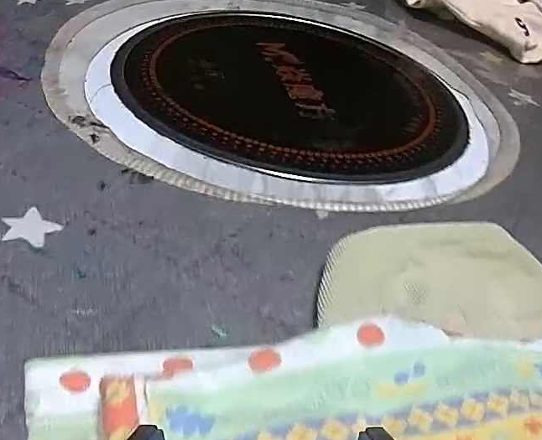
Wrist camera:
- the depth at point (112, 318)?
- It's about 9 inches away.
- what is distance of point (106, 207) to the camera
- I'd estimate 11 inches.
- Judging by depth only, is point (210, 27) nearer to the viewer than point (356, 261)? Write 1 for yes and 0 for no.
- 0
- What's the distance to point (387, 354) from the camera position?
- It's 8 inches away.
- What's the distance to point (257, 19) from the camera position?
- I'd estimate 19 inches.
- How much is the distance from point (257, 19) to point (112, 318)?
- About 13 inches.
- distance point (210, 27) and point (356, 261)
- approx 11 inches
